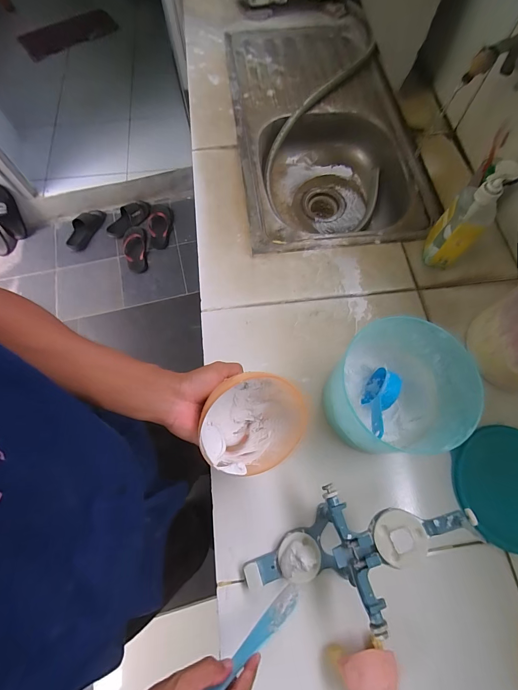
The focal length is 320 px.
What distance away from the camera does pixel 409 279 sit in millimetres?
582

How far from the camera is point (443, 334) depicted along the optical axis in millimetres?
392

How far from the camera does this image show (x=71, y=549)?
0.28 meters

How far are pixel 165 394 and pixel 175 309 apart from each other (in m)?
1.18

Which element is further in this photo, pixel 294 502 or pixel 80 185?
pixel 80 185

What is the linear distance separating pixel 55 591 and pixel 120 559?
6.5cm

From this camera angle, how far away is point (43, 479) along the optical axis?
0.858 feet

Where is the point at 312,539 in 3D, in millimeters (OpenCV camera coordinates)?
(72, 258, 429)

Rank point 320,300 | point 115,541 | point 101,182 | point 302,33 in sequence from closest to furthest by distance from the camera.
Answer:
point 115,541 < point 320,300 < point 302,33 < point 101,182

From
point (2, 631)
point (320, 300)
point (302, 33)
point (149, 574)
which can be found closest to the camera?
point (2, 631)

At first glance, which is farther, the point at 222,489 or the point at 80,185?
the point at 80,185

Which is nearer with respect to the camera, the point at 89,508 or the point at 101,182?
the point at 89,508

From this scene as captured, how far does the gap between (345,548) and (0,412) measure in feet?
1.20

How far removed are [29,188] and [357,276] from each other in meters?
1.67

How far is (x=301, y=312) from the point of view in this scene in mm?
552

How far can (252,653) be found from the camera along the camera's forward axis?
343 millimetres

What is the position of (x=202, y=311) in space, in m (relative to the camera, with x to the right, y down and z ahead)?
(-0.099, -0.060, 0.562)

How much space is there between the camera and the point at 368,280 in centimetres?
58.0

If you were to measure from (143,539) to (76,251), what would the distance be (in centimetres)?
159.8

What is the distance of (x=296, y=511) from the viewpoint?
0.45 meters

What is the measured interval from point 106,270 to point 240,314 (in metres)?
1.25

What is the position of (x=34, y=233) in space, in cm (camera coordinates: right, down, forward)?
(-113.8, -56.9, 163.5)

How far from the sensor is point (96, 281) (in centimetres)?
153.1
